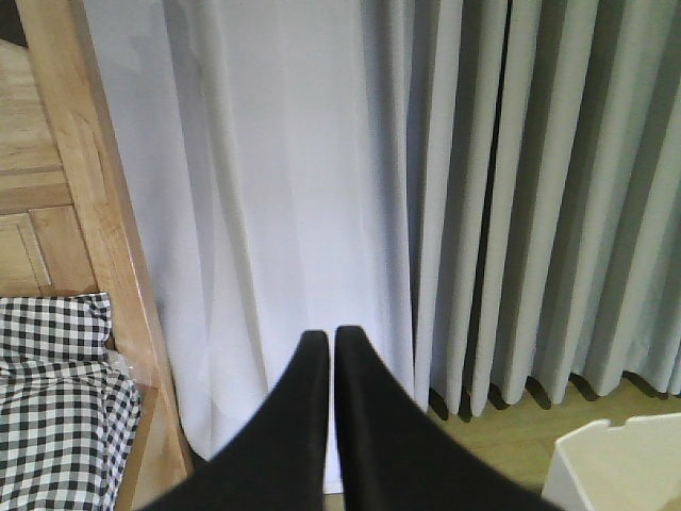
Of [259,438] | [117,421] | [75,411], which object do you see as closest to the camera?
[259,438]

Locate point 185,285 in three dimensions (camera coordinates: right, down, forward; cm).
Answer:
(-25.2, 9.1, 92.7)

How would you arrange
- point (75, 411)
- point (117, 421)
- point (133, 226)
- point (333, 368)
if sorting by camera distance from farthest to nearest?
point (133, 226) > point (117, 421) > point (75, 411) > point (333, 368)

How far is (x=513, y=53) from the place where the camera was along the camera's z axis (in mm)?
911

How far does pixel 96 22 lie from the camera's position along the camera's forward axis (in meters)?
0.771

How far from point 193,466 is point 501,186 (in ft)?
2.629

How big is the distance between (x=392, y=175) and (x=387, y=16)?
0.902ft

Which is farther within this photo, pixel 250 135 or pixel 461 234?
pixel 461 234

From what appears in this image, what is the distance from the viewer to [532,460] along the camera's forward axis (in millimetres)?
1197

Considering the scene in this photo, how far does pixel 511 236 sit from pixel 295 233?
0.510 m

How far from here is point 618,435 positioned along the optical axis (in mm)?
554

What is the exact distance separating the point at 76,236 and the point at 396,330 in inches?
26.17

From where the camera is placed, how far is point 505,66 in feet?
3.043

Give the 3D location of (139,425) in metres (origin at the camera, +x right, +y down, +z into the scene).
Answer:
(-0.287, 0.291, 0.807)

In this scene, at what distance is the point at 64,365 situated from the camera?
2.472 ft

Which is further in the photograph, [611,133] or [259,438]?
[611,133]

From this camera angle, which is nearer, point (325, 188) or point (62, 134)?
point (62, 134)

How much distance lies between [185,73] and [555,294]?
0.927m

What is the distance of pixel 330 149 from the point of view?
2.842ft

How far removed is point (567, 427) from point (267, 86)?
106.8cm

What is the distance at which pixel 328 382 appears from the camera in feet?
0.309

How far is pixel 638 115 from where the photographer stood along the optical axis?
1.049 metres

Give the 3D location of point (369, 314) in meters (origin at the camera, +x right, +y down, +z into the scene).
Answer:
(0.074, 0.149, 0.970)
